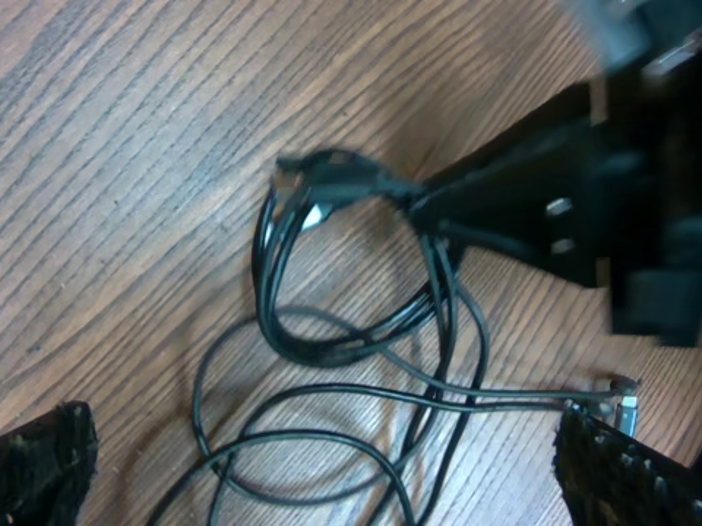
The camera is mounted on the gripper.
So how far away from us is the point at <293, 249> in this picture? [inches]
10.0 inches

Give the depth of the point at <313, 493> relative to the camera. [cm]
25.7 centimeters

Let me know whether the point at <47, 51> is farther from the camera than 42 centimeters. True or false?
false

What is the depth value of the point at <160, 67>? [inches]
9.1 inches

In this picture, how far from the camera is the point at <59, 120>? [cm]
21.8 centimeters

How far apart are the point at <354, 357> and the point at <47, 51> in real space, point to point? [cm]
21.4 centimeters

